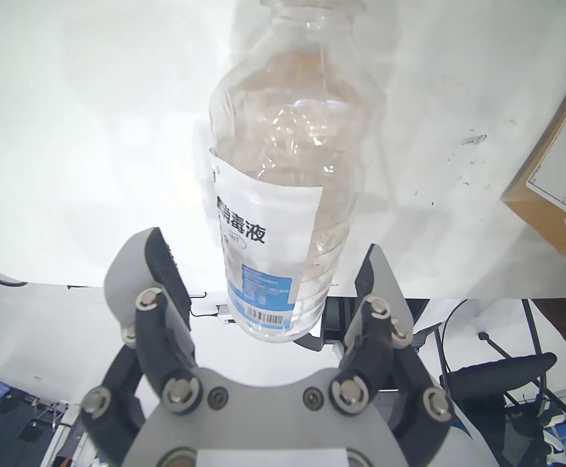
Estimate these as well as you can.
Tell me how far into the scene the spot at (158,132) sits, measured from the camera.
Approx. 11.9 centimeters
The spot at (148,109) — depth?
Approx. 11.1 centimeters
Estimate, in the real 3D scene, the distance from the spot at (236,176) to the spot at (158,132).
Approx. 7.8 centimeters
